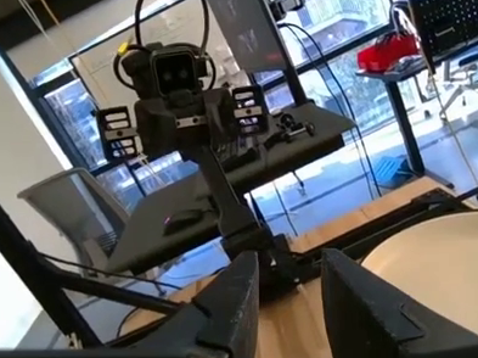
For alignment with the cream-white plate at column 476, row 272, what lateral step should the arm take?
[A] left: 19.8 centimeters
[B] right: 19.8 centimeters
B
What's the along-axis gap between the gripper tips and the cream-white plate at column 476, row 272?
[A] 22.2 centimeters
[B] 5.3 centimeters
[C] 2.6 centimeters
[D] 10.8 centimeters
A
